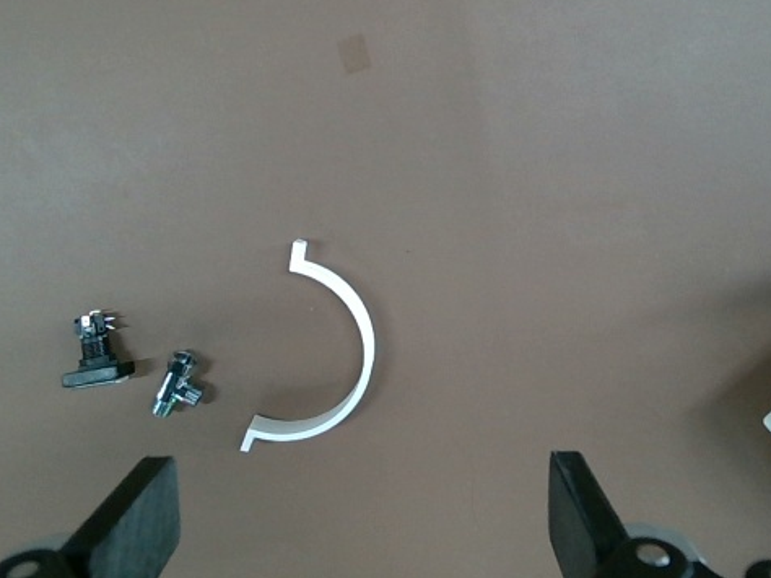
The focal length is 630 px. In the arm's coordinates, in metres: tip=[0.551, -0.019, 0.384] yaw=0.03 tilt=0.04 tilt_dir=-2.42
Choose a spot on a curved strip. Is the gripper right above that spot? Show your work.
Curved strip: pixel (265, 427)
Spot straight below the gripper: (409, 249)
Offset right in the image ≈ -0.132 m
Offset up in the image ≈ -0.158 m
Image right, in the arm's axes = (cos(yaw), sin(yaw)) = (cos(0.03), sin(0.03)) = (1.000, 0.030)
Image up, in the arm's axes = (-sin(yaw), cos(yaw)) = (-0.030, 1.000)
Move = offset right × image right + offset up × image up = -0.132 × (1.000, 0.030) + (-0.158) × (-0.030, 1.000) = (-0.127, -0.162) m
Target = tip + move = (0.551, -0.019) + (-0.127, -0.162) = (0.424, -0.181) m
Distance to move = √((-0.127)² + (-0.162)²) = 0.206 m
Lined up (within 0.02 m)? 0.206 ≥ 0.02, so no
